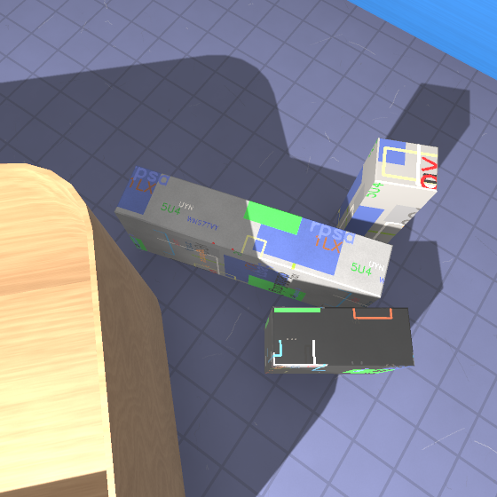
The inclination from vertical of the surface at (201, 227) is 90°.
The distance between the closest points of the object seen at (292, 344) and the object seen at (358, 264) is 0.008 m.
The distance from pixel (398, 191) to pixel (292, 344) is 0.107 m.
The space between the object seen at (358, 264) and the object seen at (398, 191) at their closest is 0.017 m.
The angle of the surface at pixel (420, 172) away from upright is 90°.
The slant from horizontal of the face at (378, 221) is 90°.
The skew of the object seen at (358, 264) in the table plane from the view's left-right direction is 18°.
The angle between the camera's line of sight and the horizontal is 71°.
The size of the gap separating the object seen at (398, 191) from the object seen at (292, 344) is 0.061 m.
